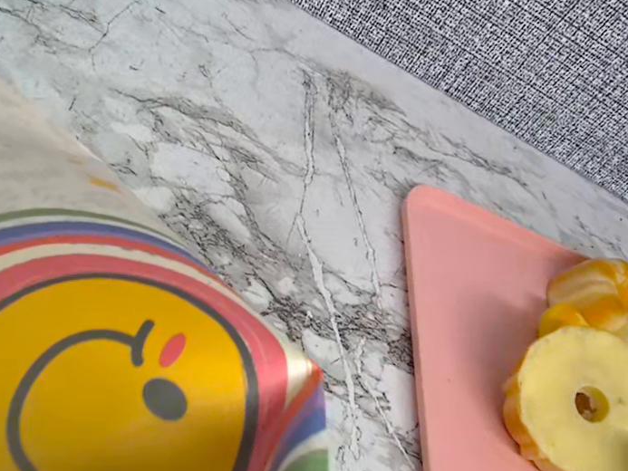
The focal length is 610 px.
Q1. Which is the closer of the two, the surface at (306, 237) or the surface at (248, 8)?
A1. The surface at (306, 237).

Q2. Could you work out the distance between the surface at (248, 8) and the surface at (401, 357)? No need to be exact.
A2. ~31 cm.

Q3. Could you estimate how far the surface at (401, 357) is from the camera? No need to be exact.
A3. ~41 cm.

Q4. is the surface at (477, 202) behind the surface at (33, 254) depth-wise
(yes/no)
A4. Yes.

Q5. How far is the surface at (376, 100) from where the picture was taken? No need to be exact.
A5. ~56 cm.

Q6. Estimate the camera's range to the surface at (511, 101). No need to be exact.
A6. ~67 cm.

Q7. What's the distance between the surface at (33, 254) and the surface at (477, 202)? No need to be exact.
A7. ~47 cm.

